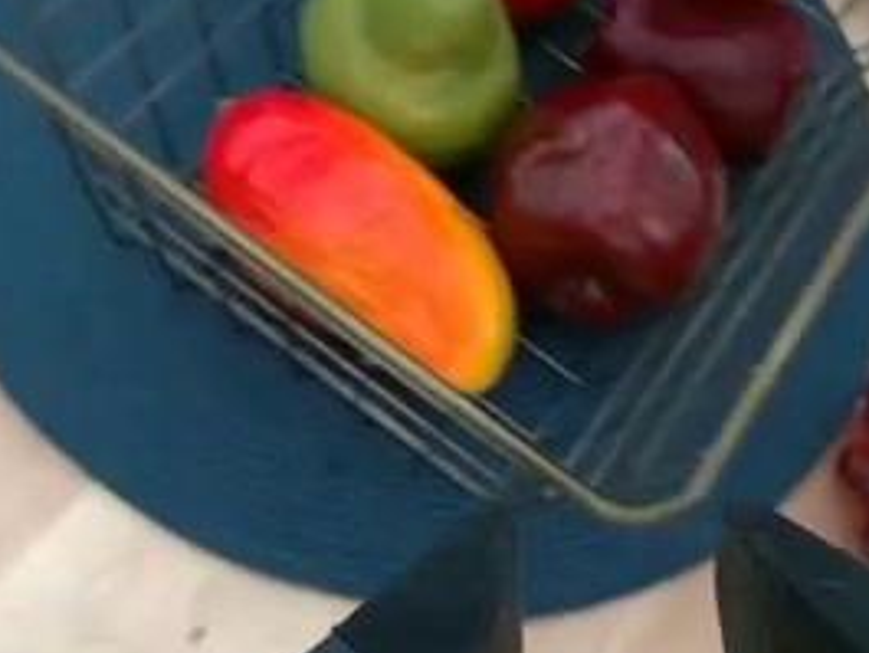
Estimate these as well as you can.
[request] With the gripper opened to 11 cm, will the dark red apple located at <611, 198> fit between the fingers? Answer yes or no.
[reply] yes
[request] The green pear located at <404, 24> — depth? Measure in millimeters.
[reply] approx. 327 mm
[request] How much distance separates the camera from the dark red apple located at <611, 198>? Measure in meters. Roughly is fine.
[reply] approx. 0.33 m
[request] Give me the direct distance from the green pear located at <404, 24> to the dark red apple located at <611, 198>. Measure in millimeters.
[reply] approx. 83 mm
